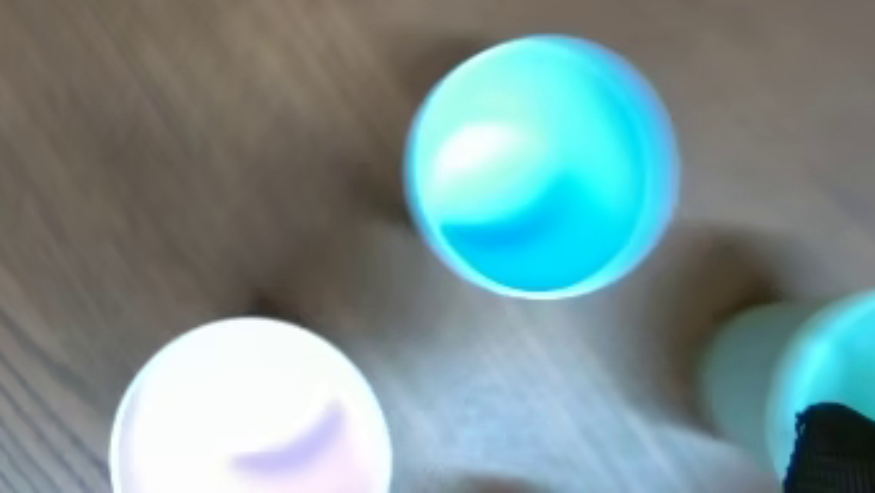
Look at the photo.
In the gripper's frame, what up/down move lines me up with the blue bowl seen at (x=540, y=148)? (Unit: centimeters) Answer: down by 7.7 centimeters
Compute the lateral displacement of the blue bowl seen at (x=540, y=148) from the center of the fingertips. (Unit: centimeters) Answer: right by 6.0 centimeters
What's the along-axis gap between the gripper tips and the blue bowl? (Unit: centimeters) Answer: roughly 22.3 centimeters
